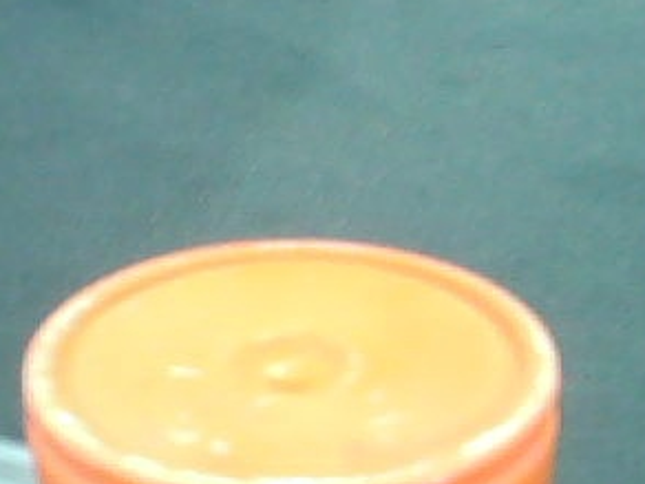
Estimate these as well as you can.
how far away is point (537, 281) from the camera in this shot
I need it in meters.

0.332 meters

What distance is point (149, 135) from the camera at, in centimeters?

40.5 centimeters

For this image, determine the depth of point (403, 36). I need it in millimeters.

499 millimeters

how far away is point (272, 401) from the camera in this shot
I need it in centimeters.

7.9 centimeters

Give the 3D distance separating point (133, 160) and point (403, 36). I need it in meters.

0.165 meters

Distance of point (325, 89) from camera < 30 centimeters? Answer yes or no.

No

